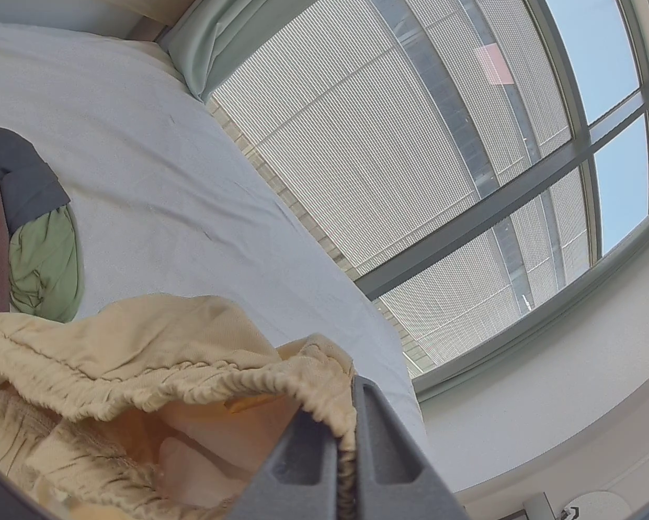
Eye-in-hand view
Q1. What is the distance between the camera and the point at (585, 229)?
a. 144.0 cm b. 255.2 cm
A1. a

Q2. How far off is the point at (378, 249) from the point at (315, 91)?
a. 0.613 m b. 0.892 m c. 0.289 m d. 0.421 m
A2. b

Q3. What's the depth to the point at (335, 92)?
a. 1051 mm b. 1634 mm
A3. a

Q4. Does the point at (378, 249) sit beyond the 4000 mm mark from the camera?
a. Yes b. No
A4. b

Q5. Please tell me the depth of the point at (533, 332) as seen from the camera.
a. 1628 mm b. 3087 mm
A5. a

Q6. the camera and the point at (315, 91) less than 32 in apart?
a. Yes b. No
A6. b

